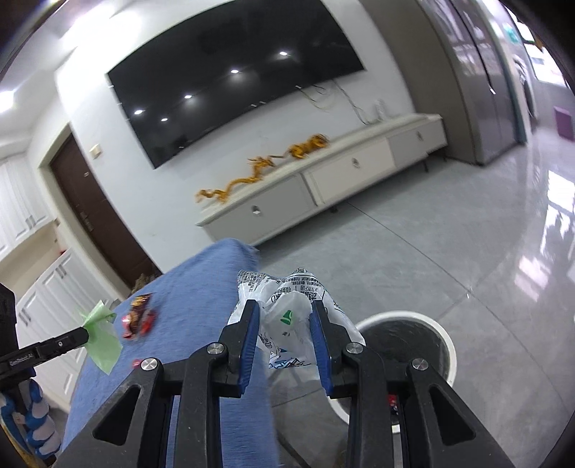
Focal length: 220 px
> what is distance of the point at column 250, row 63 to the camera
(in mm) Just the number.
963
> what is distance of the point at column 283, row 273 to the camera
(in mm) Just the number.
1148
> what is distance of the point at column 286, row 130 to the camera
(in mm) Just the number.
1281
